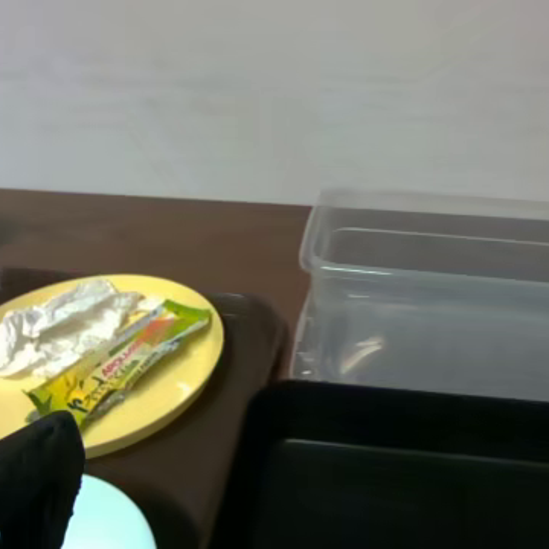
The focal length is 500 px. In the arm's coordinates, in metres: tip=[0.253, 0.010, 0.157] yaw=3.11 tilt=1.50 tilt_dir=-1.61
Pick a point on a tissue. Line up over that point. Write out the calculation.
Tissue: at (54, 330)
Going straight down, the gripper lands: below the image
Gap right in the image ≈ -0.185 m
Gap up in the image ≈ 0.219 m
Image right, in the arm's axes = (cos(yaw), sin(yaw)) = (cos(3.11), sin(3.11)) = (-1.000, 0.032)
Image up, in the arm's axes = (-sin(yaw), cos(yaw)) = (-0.032, -1.000)
Move = gap right × image right + gap up × image up = -0.185 × (-1.000, 0.032) + 0.219 × (-0.032, -1.000) = (0.178, -0.225) m
Goal = tip + move = (0.253, 0.010) + (0.178, -0.225) = (0.431, -0.215) m
Length of the move = √(0.178² + (-0.225)²) = 0.287 m
Lined up before moving (within 0.02 m)? 0.287 ≥ 0.02, so no
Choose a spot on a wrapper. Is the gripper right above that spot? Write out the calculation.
Wrapper: at (122, 366)
Going straight down, the gripper lands: below the image
Gap right in the image ≈ -0.127 m
Gap up in the image ≈ 0.189 m
Image right, in the arm's axes = (cos(yaw), sin(yaw)) = (cos(3.11), sin(3.11)) = (-1.000, 0.032)
Image up, in the arm's axes = (-sin(yaw), cos(yaw)) = (-0.032, -1.000)
Move = gap right × image right + gap up × image up = -0.127 × (-1.000, 0.032) + 0.189 × (-0.032, -1.000) = (0.121, -0.193) m
Goal = tip + move = (0.253, 0.010) + (0.121, -0.193) = (0.374, -0.183) m
Length of the move = √(0.121² + (-0.193)²) = 0.228 m
Lined up (within 0.02 m)? 0.228 ≥ 0.02, so no
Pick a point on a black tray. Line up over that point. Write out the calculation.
Black tray: at (444, 471)
Going straight down, the gripper lands: below the image
Gap right in the image ≈ 0.076 m
Gap up in the image ≈ 0.128 m
Image right, in the arm's axes = (cos(yaw), sin(yaw)) = (cos(3.11), sin(3.11)) = (-1.000, 0.032)
Image up, in the arm's axes = (-sin(yaw), cos(yaw)) = (-0.032, -1.000)
Move = gap right × image right + gap up × image up = 0.076 × (-1.000, 0.032) + 0.128 × (-0.032, -1.000) = (-0.080, -0.126) m
Goal = tip + move = (0.253, 0.010) + (-0.080, -0.126) = (0.173, -0.116) m
Length of the move = √((-0.080)² + (-0.126)²) = 0.149 m
Lined up before moving (within 0.02 m)? 0.149 ≥ 0.02, so no
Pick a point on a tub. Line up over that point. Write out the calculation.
Tub: at (519, 305)
Going straight down, the gripper lands: below the image
Gap right in the image ≈ 0.157 m
Gap up in the image ≈ 0.256 m
Image right, in the arm's axes = (cos(yaw), sin(yaw)) = (cos(3.11), sin(3.11)) = (-1.000, 0.032)
Image up, in the arm's axes = (-sin(yaw), cos(yaw)) = (-0.032, -1.000)
Move = gap right × image right + gap up × image up = 0.157 × (-1.000, 0.032) + 0.256 × (-0.032, -1.000) = (-0.165, -0.251) m
Goal = tip + move = (0.253, 0.010) + (-0.165, -0.251) = (0.088, -0.241) m
Length of the move = √((-0.165)² + (-0.251)²) = 0.300 m
Lined up before moving (within 0.02 m)? 0.300 ≥ 0.02, so no
